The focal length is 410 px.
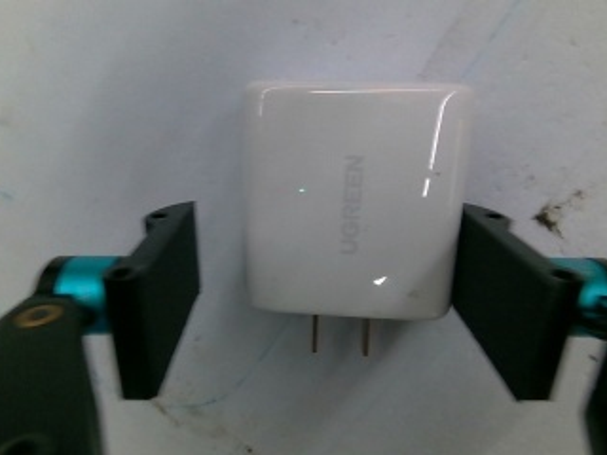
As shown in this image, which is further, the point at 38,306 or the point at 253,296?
the point at 253,296

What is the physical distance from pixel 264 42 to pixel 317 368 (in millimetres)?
91

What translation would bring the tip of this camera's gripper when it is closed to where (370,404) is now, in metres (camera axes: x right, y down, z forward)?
(0.016, 0.045, 0.009)

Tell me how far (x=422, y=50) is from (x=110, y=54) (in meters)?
0.080

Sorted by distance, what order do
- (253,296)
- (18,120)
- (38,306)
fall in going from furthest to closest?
(18,120), (253,296), (38,306)

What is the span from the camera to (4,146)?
0.367ft

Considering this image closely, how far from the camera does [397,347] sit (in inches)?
4.69

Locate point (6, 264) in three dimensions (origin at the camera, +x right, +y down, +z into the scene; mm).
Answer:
(-90, 11, 119)

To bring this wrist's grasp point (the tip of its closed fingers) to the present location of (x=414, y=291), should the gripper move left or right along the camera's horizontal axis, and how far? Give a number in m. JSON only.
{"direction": "right", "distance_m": 0.018}

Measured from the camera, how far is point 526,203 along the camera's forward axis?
0.359ft

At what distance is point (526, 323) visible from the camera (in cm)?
7.0

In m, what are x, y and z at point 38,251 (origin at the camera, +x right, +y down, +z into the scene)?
(-0.079, 0.007, 0.118)

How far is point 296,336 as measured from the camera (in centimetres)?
12.0

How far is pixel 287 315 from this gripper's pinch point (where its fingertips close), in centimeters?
2.1

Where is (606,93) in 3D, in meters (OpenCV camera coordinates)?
(0.074, -0.033, 0.103)

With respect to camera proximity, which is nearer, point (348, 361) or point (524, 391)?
point (524, 391)

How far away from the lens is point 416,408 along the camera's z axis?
12.3 cm

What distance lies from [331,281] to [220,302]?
4.5cm

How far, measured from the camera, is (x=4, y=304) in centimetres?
12.2

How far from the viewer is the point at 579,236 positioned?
0.110 meters

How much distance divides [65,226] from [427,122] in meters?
0.102

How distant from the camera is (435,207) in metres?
0.082

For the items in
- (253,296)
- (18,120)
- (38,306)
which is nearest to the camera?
(38,306)

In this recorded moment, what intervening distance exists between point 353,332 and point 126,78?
9.4 centimetres

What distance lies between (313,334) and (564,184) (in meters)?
0.076

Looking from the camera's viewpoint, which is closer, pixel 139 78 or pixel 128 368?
pixel 128 368

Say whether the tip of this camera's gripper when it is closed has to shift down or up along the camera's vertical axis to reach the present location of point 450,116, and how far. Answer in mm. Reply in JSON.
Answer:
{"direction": "up", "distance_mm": 28}
